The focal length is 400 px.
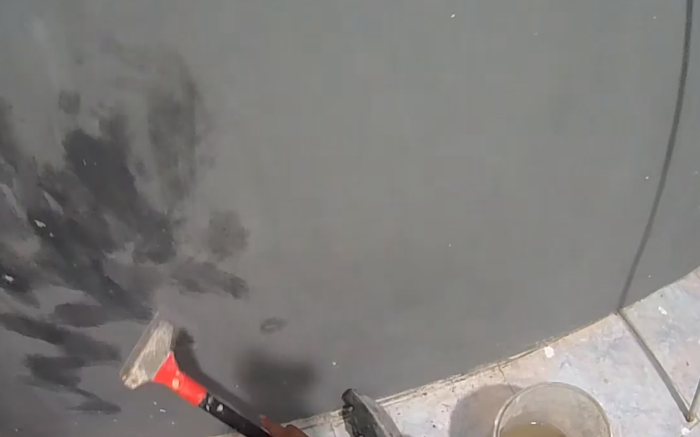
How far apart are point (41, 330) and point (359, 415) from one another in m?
0.586

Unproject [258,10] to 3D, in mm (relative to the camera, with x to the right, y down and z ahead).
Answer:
(-88, -200, 333)

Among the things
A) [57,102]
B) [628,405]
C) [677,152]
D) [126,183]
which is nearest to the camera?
[57,102]

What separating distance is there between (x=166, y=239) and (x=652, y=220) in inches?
35.72

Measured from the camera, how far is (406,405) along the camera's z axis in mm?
752

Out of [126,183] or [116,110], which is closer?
[116,110]

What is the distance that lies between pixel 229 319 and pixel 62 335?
0.307 meters

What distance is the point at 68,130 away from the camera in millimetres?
337

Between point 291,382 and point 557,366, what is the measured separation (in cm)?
59.1

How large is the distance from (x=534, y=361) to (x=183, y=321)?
0.733 meters

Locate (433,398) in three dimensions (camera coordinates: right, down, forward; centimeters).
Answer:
(17.6, 38.0, 75.8)

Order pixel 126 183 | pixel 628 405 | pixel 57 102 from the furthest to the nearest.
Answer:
pixel 628 405, pixel 126 183, pixel 57 102

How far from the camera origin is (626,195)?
23.82 inches

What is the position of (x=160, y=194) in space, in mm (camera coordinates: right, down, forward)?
(-216, -30, 412)

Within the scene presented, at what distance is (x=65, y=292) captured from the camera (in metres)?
0.453

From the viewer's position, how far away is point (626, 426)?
59.7cm

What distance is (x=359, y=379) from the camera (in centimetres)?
70.2

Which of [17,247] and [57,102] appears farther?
[17,247]

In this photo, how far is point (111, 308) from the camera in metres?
0.493

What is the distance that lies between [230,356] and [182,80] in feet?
1.448

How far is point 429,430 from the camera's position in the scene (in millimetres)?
700

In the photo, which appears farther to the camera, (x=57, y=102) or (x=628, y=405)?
(x=628, y=405)

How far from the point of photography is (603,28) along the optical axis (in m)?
0.410
